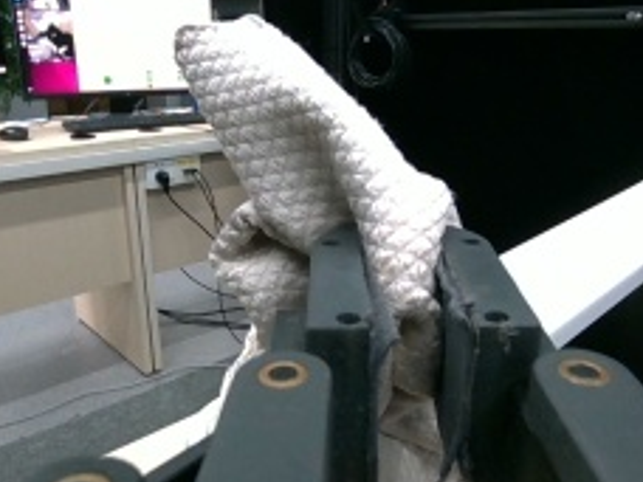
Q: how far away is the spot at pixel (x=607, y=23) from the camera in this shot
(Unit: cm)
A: 113.9
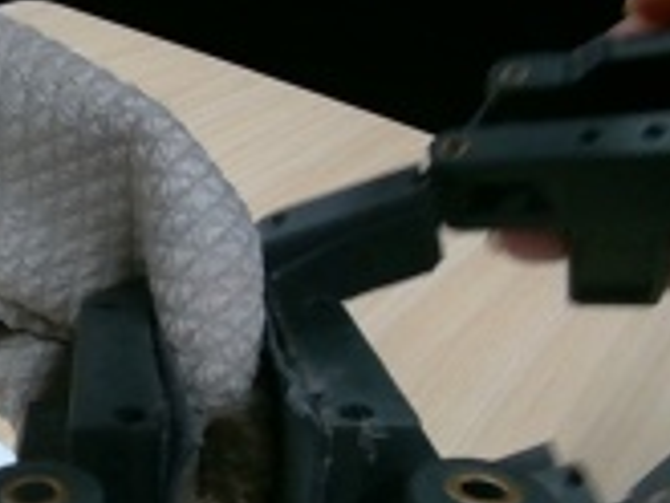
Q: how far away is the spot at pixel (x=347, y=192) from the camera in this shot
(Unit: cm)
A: 19.6
